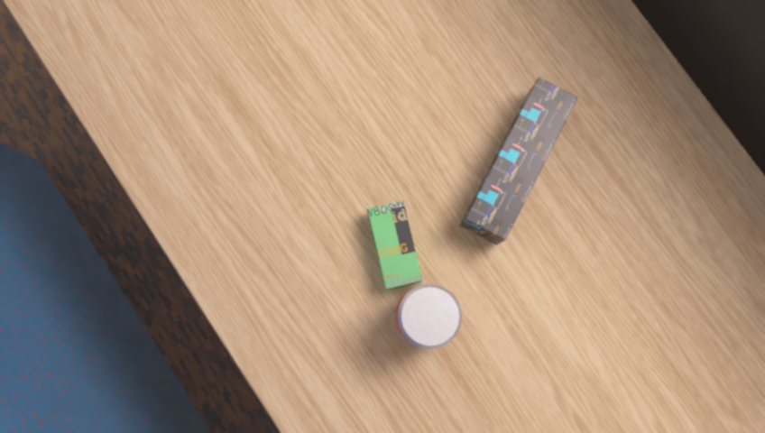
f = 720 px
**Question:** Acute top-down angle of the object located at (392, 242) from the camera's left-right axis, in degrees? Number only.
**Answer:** 77

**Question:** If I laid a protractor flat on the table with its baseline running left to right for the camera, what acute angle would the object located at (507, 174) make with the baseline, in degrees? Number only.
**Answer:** 62

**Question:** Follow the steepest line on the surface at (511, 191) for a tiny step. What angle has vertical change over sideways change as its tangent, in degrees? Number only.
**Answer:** 0

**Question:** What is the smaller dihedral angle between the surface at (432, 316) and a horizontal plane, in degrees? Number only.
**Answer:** 0

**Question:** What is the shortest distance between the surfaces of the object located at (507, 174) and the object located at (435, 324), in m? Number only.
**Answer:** 0.090

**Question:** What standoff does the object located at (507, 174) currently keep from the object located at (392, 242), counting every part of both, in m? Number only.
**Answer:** 0.067

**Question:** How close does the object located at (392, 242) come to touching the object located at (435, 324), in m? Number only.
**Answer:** 0.006

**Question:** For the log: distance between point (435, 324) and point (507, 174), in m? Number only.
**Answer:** 0.211

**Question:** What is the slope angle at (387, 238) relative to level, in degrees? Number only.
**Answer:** 0

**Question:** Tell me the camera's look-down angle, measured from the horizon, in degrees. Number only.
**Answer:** 82

